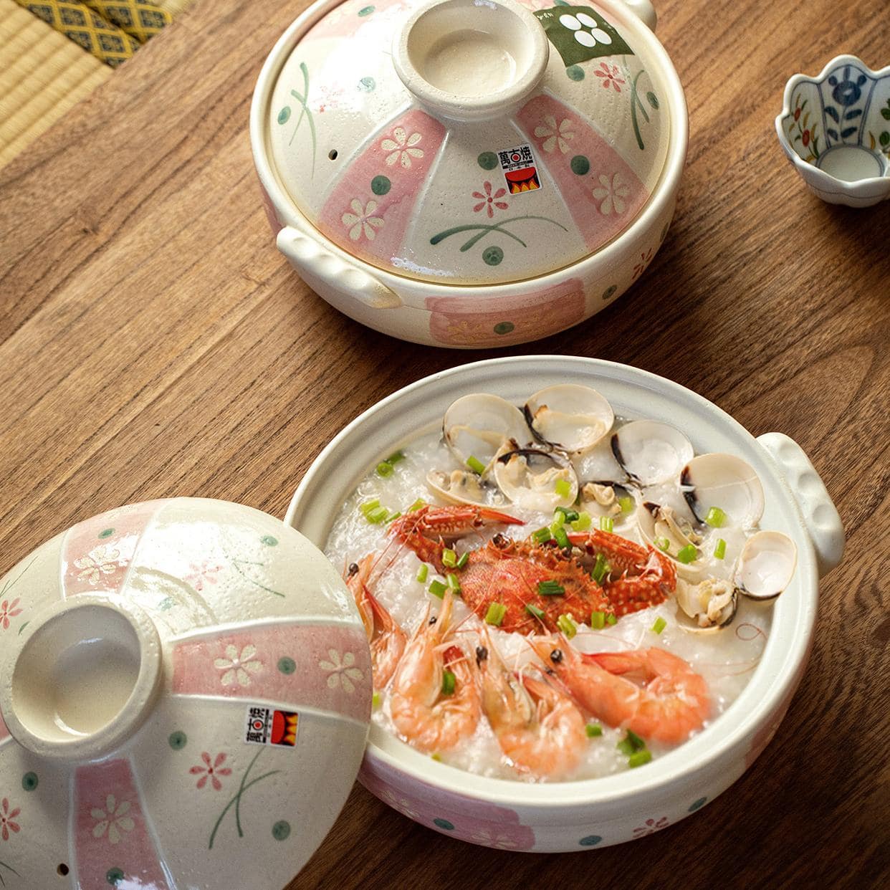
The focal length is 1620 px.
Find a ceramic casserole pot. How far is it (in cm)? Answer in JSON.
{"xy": [673, 769], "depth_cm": 70.4}
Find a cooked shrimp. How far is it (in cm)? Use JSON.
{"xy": [633, 688], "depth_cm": 72.9}
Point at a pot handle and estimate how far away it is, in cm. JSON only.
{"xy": [809, 499], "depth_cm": 76.5}
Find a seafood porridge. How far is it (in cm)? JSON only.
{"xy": [557, 587], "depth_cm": 76.8}
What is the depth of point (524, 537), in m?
0.788
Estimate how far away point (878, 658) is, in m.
0.811
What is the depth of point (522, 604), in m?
0.769
